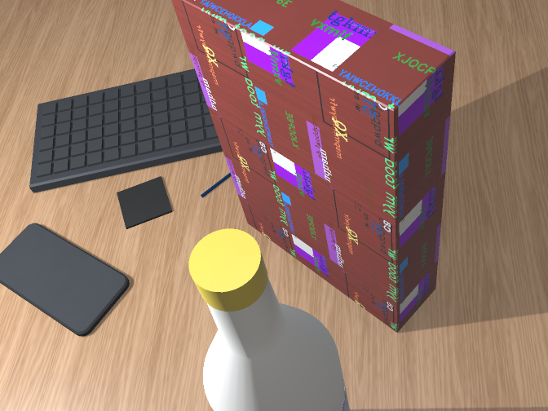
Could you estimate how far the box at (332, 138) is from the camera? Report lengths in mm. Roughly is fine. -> 403 mm
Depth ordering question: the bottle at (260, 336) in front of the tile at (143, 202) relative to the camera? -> yes
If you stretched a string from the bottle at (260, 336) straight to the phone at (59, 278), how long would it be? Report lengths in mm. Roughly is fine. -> 396 mm
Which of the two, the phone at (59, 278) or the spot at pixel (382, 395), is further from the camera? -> the phone at (59, 278)
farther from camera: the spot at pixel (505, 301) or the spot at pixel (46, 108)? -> the spot at pixel (46, 108)
